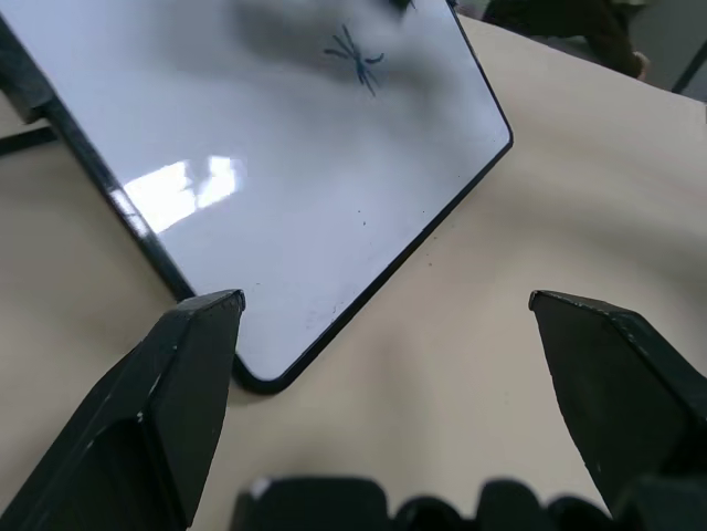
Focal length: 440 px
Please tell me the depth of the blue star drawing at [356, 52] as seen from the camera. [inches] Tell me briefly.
The depth of the blue star drawing at [356, 52] is 8.9 in.
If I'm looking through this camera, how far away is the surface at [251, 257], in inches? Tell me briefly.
In this image, the depth of the surface at [251, 257] is roughly 6.1 in.
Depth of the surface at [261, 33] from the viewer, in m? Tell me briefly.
Measured from the camera, the surface at [261, 33] is 0.184 m away.
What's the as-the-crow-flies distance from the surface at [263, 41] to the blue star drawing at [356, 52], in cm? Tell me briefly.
Between the surface at [263, 41] and the blue star drawing at [356, 52], the distance is 6.0 cm.
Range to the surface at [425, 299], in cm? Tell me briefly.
The surface at [425, 299] has a depth from the camera of 20.7 cm.
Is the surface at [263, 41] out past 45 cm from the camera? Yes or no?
no
